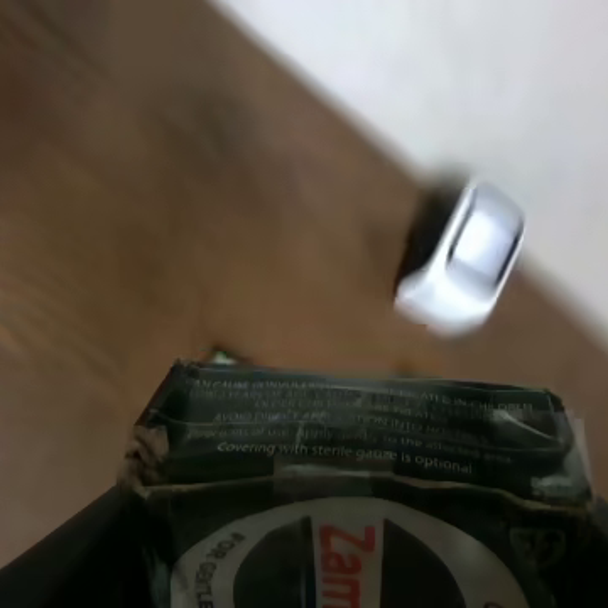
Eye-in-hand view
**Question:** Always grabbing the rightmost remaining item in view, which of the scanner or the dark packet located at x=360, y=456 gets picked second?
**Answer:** the dark packet

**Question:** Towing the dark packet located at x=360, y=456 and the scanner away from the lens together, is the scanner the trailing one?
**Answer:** no

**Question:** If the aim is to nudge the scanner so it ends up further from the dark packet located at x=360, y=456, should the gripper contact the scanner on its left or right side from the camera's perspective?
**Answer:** left

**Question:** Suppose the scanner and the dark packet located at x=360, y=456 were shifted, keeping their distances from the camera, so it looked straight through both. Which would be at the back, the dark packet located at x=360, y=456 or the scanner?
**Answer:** the scanner

